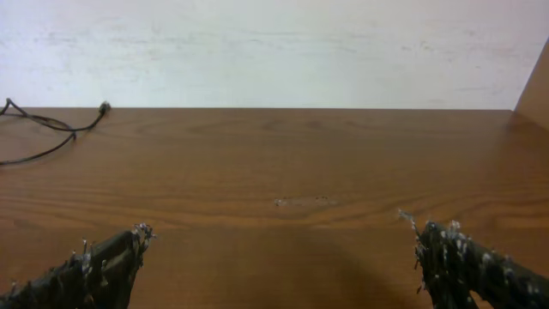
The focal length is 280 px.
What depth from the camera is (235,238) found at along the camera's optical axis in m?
0.31

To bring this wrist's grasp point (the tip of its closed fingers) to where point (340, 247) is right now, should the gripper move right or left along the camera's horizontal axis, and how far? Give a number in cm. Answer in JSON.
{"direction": "right", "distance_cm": 7.3}

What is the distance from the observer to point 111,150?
0.46m

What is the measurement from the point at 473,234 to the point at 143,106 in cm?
62.4

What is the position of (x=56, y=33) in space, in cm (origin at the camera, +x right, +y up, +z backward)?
(-41.8, 23.2, -53.4)

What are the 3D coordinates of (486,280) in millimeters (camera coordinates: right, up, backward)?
(50, -29, -63)

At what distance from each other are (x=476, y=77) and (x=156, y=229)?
671 millimetres

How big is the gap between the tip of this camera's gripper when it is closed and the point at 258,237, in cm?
22.3

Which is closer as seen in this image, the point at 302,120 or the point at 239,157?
the point at 239,157

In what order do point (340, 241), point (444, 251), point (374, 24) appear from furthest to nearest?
1. point (374, 24)
2. point (340, 241)
3. point (444, 251)

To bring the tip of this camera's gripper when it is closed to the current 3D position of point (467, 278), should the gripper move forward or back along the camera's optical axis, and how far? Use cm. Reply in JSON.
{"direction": "back", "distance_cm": 2.5}

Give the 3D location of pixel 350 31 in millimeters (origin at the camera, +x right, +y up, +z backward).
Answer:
(152, 235, -534)

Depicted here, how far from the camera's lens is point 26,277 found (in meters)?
0.26

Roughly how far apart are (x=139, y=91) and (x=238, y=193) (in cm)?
37.6

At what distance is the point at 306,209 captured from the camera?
0.35 m

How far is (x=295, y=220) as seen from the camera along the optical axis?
1.088 ft

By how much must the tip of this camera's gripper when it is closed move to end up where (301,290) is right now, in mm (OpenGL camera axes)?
(28, -92, -162)

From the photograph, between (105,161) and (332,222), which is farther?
(105,161)

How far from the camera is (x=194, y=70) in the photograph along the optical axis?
572 mm

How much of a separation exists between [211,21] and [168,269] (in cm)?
44.1

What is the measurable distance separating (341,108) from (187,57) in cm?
34.2

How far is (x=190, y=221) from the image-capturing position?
0.33m

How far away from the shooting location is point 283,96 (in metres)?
0.60

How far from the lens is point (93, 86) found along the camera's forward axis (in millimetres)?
588

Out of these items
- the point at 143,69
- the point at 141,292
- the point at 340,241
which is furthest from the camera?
the point at 143,69

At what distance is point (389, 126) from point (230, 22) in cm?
36.6

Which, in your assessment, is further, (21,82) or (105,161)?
(21,82)
